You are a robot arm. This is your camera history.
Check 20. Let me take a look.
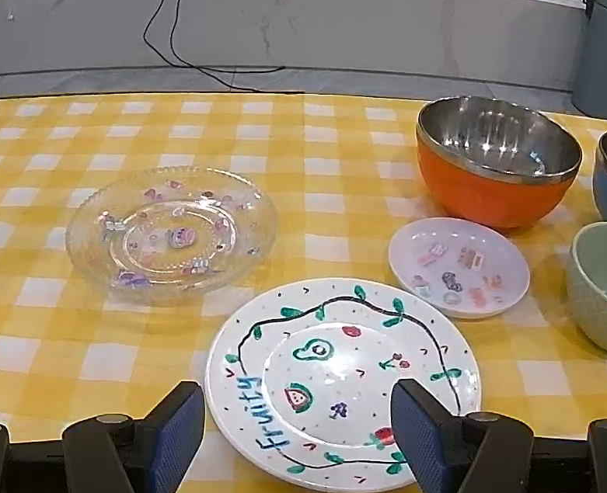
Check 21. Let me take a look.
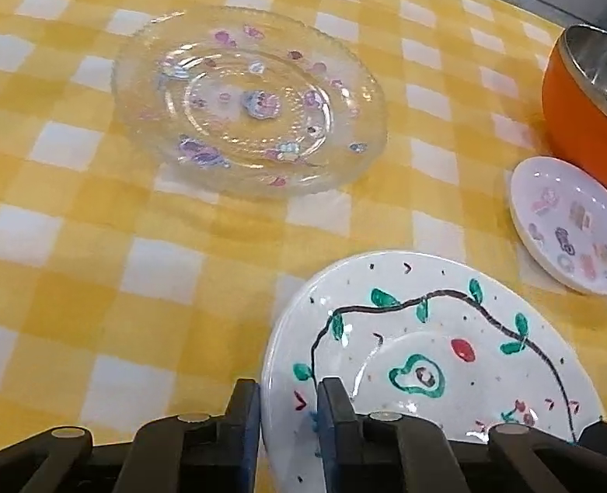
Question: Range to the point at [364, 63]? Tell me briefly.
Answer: The point at [364, 63] lies at roughly 34.7cm from the camera.

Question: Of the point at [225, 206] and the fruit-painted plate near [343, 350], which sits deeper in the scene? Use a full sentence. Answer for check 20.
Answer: Of the point at [225, 206] and the fruit-painted plate near [343, 350], the camera is farther from the point at [225, 206].

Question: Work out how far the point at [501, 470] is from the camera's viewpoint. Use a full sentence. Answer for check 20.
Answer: Looking through the camera, the point at [501, 470] is about 8.1cm away.

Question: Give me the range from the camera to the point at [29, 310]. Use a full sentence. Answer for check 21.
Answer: Looking through the camera, the point at [29, 310] is about 19.7cm away.

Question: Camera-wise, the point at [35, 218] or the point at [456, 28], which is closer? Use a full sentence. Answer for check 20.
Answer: Between the point at [35, 218] and the point at [456, 28], the one that comes first in depth is the point at [35, 218].

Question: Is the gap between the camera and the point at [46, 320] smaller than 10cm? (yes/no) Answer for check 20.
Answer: No

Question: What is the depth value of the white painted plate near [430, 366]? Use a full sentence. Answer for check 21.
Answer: Along the camera's viewing axis, the white painted plate near [430, 366] is 18.3cm out.

